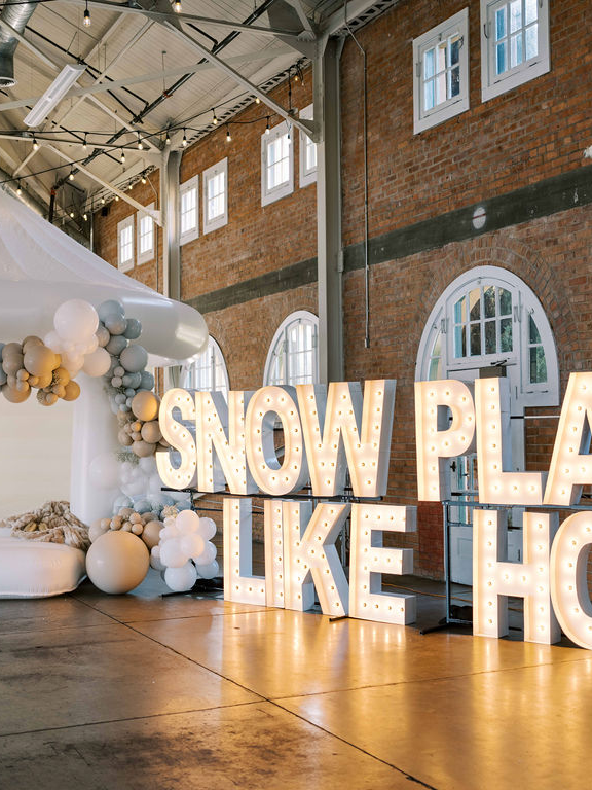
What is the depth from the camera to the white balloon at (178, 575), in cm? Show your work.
Edge pixels: (164, 577), (197, 577)
Physical size parallel to the image plane ≈ 25.4 cm
Apparent size = 197 - 164 = 33 px
Focal length ≈ 970 px
Distance = focal length × physical size / apparent size = 970 × 25.4 / 33 = 746.6 cm
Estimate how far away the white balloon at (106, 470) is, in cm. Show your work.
Edge pixels: (104, 455), (104, 488)
Physical size parallel to the image plane ≈ 26.7 cm
Apparent size = 488 - 455 = 33 px
Distance = focal length × physical size / apparent size = 970 × 26.7 / 33 = 784.8 cm
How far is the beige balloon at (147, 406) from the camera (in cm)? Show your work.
Edge pixels: (144, 390), (144, 422)
Physical size parallel to the image plane ≈ 24.6 cm
Apparent size = 422 - 390 = 32 px
Distance = focal length × physical size / apparent size = 970 × 24.6 / 32 = 745.7 cm
